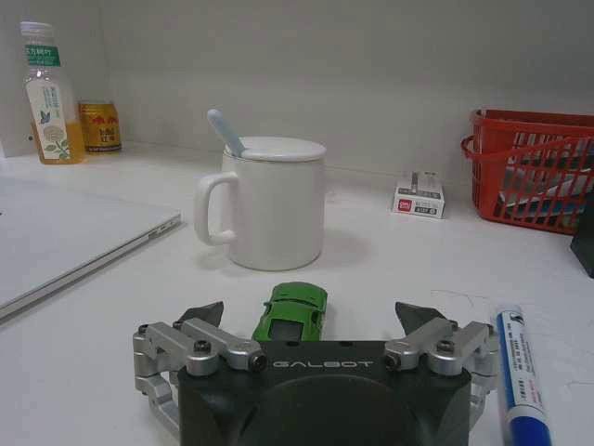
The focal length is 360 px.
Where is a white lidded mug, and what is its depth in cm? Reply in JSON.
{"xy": [274, 199], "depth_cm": 27.3}
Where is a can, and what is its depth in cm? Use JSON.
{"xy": [97, 125], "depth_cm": 63.2}
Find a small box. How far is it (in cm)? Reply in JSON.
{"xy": [419, 195], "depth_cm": 43.6}
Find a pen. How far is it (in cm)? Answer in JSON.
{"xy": [520, 373], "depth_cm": 18.2}
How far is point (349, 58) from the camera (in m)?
0.57
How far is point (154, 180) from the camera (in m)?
0.52
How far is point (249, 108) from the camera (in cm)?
66.6
